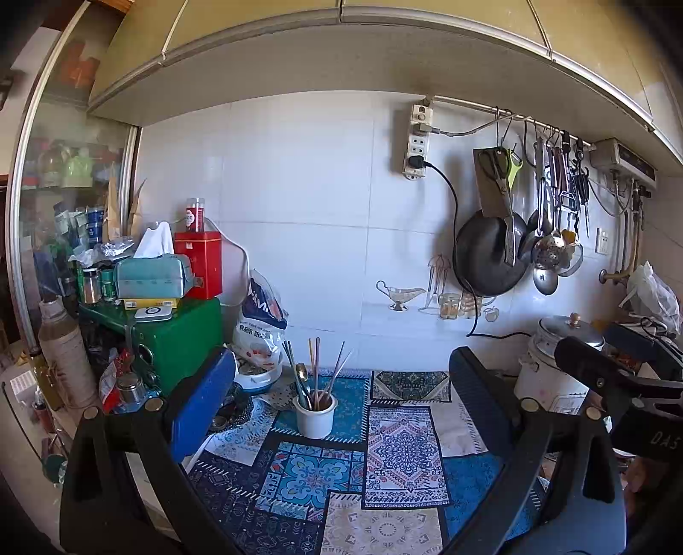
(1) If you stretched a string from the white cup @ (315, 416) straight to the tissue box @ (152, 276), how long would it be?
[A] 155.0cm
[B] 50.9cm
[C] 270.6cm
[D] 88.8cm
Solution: B
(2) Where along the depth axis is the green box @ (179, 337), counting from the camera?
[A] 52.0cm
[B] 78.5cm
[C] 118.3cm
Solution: A
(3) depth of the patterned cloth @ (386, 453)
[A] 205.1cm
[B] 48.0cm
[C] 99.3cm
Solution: B
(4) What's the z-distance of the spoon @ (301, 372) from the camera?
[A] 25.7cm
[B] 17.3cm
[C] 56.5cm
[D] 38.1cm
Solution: C
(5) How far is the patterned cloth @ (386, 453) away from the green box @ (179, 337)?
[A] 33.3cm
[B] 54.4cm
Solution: B
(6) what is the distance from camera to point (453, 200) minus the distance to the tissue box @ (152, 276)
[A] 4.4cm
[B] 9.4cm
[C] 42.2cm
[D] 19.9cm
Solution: B
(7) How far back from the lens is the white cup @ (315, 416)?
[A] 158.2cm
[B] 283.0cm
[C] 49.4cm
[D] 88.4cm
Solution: C
